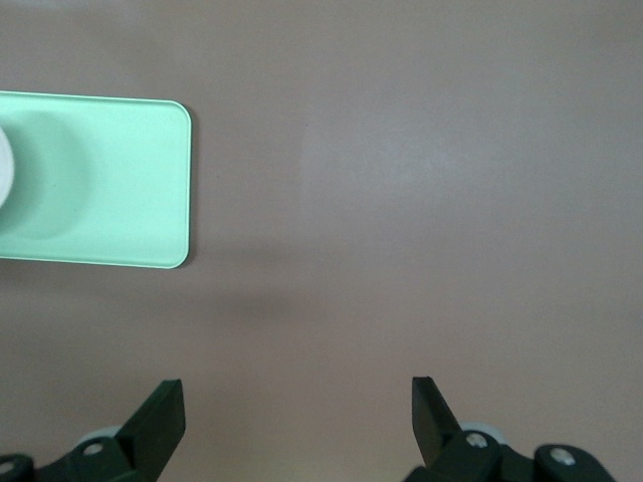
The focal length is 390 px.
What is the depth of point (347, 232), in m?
0.624
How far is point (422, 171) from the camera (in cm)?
61.0
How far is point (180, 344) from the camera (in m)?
0.652
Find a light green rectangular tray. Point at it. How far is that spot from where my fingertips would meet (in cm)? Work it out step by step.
Where the fingertips would meet: at (298, 384), depth ≈ 16.4 cm
Light green rectangular tray: at (98, 196), depth ≈ 62.5 cm
Ahead = object depth - fingertip depth = 62.5 - 16.4 = 46.1 cm
Right of the fingertips ≈ -35.4 cm
Down from the fingertips ≈ -13.5 cm
Straight-line distance = √(ahead² + right² + down²) = √(46.1² + (-35.4)² + (-13.5)²) = 59.7 cm
